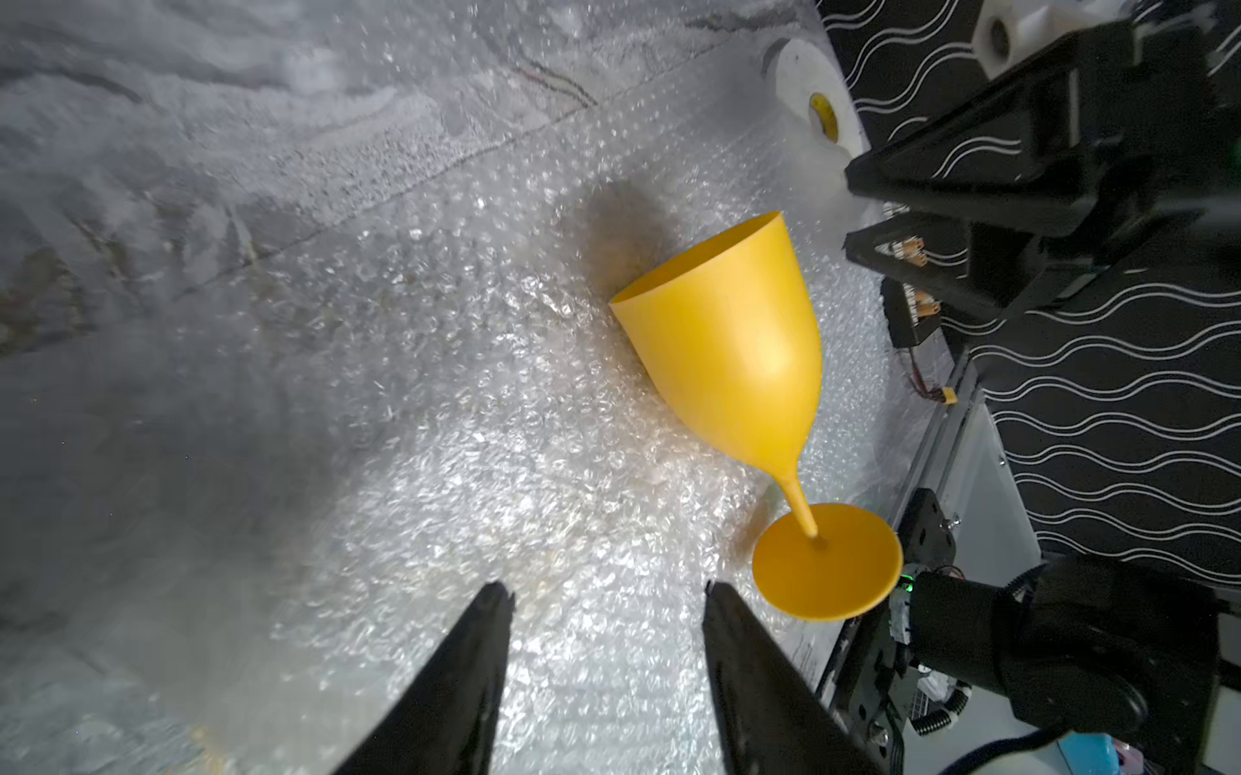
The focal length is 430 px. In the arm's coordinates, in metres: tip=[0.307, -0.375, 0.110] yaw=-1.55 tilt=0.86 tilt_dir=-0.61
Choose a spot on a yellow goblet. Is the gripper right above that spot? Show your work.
Yellow goblet: pixel (717, 316)
Spot straight below the gripper: (475, 545)
Gap right in the image ≈ 0.069 m
Gap up in the image ≈ 0.083 m
Image right, in the arm's axes = (cos(yaw), sin(yaw)) = (cos(-1.55), sin(-1.55)) = (0.021, -1.000)
Image up, in the arm's axes = (-sin(yaw), cos(yaw)) = (1.000, 0.021)
Move = gap right × image right + gap up × image up = 0.069 × (0.021, -1.000) + 0.083 × (1.000, 0.021) = (0.084, -0.067) m
Target = tip + move = (0.307, -0.375) + (0.084, -0.067) = (0.391, -0.442) m
Distance to move = √(0.084² + (-0.067)²) = 0.107 m
Lined up (within 0.02 m)? 0.107 ≥ 0.02, so no
